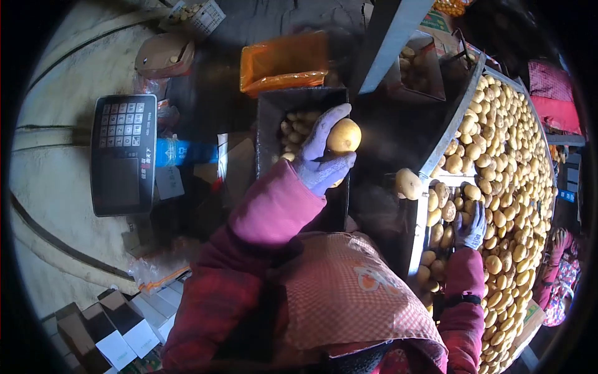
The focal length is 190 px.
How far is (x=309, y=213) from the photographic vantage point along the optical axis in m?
0.25

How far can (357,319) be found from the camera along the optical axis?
0.467 feet

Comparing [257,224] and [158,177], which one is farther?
[158,177]

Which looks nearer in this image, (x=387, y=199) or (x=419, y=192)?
(x=419, y=192)

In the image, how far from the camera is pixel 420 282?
35.9 cm

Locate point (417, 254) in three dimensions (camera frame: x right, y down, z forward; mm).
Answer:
(255, 141, 352)

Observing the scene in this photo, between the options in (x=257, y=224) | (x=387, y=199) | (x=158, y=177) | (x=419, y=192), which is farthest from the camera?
(x=158, y=177)

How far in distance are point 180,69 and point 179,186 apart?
1.11 metres

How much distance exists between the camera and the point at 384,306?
0.16 m

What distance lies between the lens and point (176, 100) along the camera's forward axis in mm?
1417

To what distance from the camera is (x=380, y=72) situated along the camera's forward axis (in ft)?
1.19

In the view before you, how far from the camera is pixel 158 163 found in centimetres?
36.8

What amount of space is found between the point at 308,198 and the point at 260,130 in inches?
13.74

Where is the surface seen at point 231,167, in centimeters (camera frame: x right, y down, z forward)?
(-28.8, -9.5, 73.9)

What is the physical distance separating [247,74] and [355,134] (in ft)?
1.85

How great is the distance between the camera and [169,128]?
142.1 cm

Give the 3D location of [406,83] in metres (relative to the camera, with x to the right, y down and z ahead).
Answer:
(0.433, -0.447, 0.616)

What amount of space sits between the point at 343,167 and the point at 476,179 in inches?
17.79

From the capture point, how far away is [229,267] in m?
0.25

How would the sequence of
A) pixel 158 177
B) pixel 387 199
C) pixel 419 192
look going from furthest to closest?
pixel 158 177
pixel 387 199
pixel 419 192

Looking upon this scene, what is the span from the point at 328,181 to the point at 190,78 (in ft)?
6.18

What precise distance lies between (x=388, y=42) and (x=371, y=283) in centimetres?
38.0
